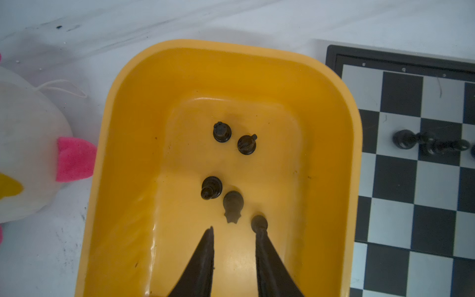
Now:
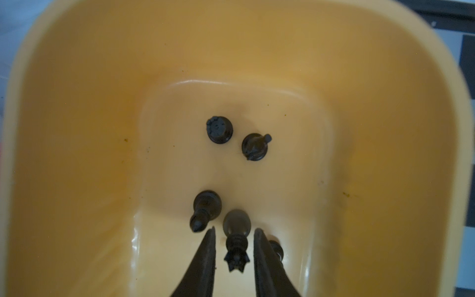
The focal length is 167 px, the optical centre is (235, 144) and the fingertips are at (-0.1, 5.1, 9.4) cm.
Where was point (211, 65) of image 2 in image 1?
[217, 88]
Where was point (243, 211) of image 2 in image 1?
[238, 191]
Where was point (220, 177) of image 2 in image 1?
[221, 166]
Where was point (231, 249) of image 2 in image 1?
[228, 209]
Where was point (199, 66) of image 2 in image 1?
[209, 89]
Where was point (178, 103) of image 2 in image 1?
[193, 113]
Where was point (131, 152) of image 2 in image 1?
[159, 147]
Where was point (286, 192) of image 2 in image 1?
[269, 178]
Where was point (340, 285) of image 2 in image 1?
[307, 244]
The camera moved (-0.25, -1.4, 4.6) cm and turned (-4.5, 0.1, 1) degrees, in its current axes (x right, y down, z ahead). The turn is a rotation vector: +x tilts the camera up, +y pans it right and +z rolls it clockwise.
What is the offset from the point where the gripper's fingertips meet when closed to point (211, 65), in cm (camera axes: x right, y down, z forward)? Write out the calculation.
In image 1: (217, 88)
Lens distortion: small
With the camera's turn undone = (217, 88) rotated by (4.5, -0.1, -1) degrees = (215, 73)
Parallax in y = 73 - 65 = 8 px, too small to triangulate
Depth ≈ 10.4 cm
Right of the camera ≈ -1.5 cm
Down from the camera ≈ -4.6 cm
From the fingertips = (right, down, depth) - fingertips = (-1.5, -4.6, 10.4) - (-0.1, 5.1, 9.4) = (-1.4, -9.7, 1.0) cm
Between the fingers? no
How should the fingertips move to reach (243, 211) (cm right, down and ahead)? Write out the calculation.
In image 1: (238, 191)
Lens distortion: small
With the camera's turn undone = (238, 191) rotated by (4.5, -0.1, -1) degrees = (238, 177)
Parallax in y = 177 - 211 = -34 px
Pixels from centre = 177 - 144 = 33 px
Depth = (focal length × move down - pixels from centre × move ahead) / parallax = (167 × (-1.4) - 33 × 4.6) / (-34) = (-233.8 - 151.8) / (-34) = -385.6 / (-34) = 11.3 cm
Right of the camera ≈ 0.6 cm
Down from the camera ≈ 4.3 cm
From the fingertips = (right, down, depth) - fingertips = (0.6, 4.3, 11.3) - (-0.1, 5.1, 9.4) = (0.7, -0.8, 1.9) cm
Between the fingers? no
